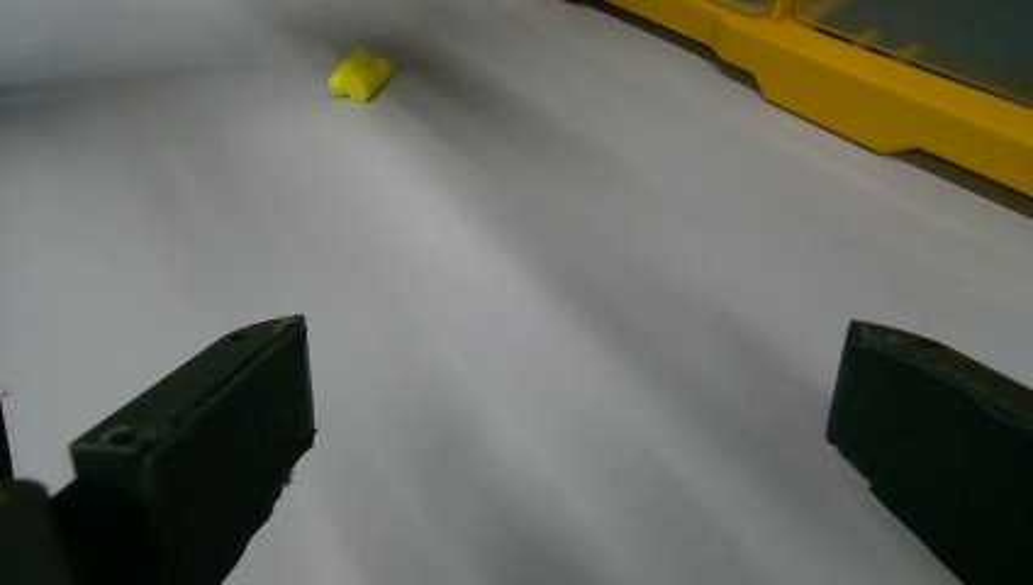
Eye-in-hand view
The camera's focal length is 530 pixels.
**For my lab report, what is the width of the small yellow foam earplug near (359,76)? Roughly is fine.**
Around 1 in, I'd say.

